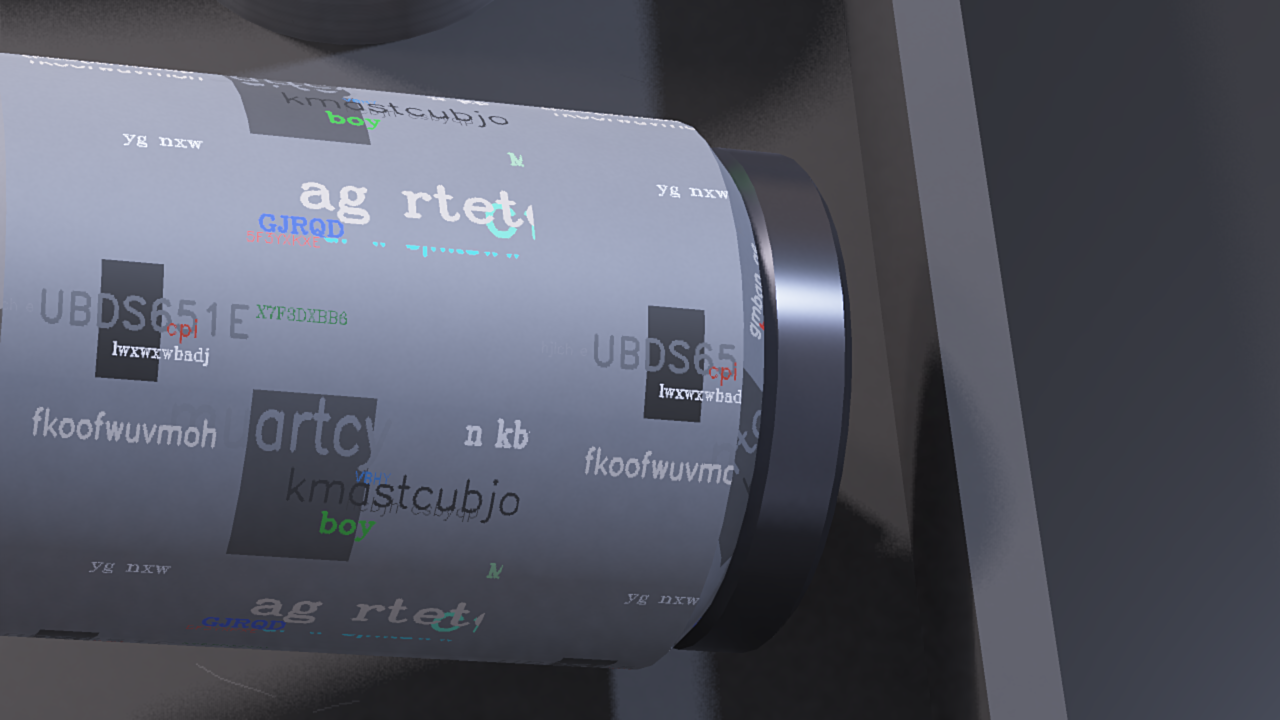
From where the camera is, is the jar at pixel 405,373 the more distant one compared to point 117,58? True or false?
Answer:
False.
From where the camera is, is point 527,348 the more distant one compared to point 552,105? True or false?
Answer:
False.
From where the camera is, is point 311,392 the more distant one compared to point 949,89? True or false?
Answer:
False.
From where the camera is, is point 1220,73 the more distant one compared to point 406,151? True or false?
Answer:
True.
Give an estimate of the distance between point 117,58 and the jar at pixel 405,373. In cm, please. Just the number.
Answer:
21.1
